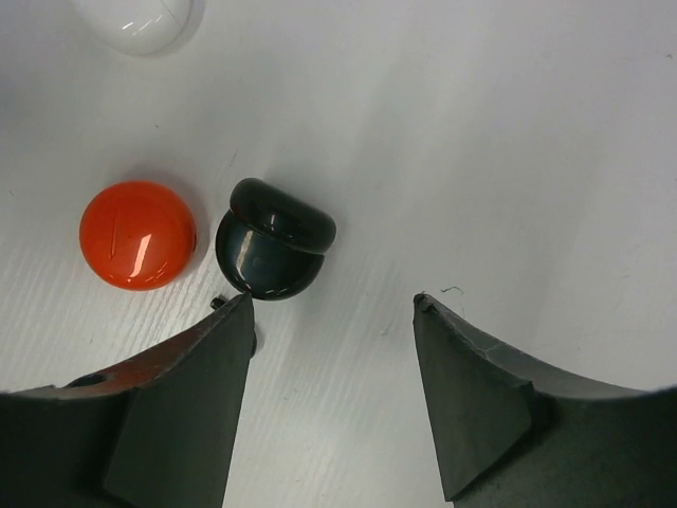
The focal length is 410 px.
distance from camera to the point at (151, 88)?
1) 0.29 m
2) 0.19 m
2)

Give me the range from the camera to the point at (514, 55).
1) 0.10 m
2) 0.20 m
2)

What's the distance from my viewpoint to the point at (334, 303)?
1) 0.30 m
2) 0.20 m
2)

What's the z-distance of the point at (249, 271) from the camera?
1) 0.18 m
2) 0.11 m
1)

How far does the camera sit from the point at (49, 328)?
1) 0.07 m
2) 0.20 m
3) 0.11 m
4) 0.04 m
2)

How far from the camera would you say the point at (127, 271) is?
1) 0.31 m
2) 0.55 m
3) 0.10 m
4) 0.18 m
4)

